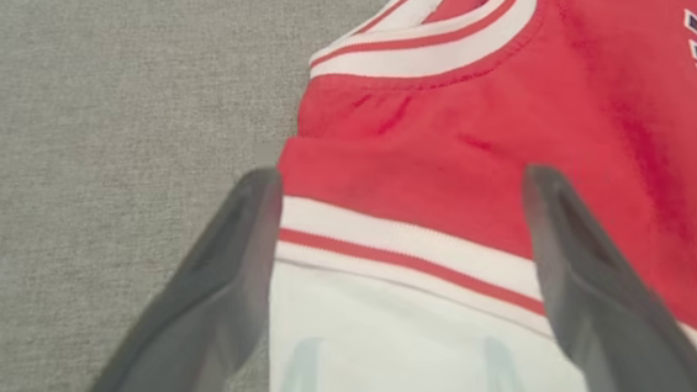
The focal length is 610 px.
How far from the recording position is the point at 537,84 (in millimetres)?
197

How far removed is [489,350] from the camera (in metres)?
0.155

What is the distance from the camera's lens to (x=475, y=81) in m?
0.197

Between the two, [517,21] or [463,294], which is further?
[517,21]

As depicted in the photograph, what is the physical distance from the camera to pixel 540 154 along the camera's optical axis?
17.9 cm

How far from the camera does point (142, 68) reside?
21.7 centimetres

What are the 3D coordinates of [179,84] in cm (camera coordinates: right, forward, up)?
(-5.8, 21.2, 3.8)

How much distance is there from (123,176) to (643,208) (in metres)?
0.152

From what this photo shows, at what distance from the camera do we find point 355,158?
17.8 centimetres

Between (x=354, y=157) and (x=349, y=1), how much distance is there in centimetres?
8.9

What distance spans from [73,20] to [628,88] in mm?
204

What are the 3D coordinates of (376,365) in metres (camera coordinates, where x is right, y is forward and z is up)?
(0.007, 0.157, -0.041)

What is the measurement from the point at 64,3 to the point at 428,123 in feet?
0.517

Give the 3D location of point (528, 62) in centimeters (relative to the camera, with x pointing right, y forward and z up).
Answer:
(6.2, 20.2, 4.6)

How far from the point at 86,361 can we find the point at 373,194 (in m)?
0.081

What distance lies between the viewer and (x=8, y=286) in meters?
0.174

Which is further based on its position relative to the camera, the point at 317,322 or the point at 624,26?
the point at 624,26

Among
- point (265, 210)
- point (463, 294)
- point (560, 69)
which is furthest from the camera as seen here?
point (560, 69)

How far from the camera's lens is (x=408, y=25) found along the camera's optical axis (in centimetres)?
21.5

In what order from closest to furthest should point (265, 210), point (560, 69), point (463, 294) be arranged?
point (265, 210) < point (463, 294) < point (560, 69)

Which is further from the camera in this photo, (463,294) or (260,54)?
(260,54)

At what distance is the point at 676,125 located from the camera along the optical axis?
6.95 inches

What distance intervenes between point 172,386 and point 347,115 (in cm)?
12.8
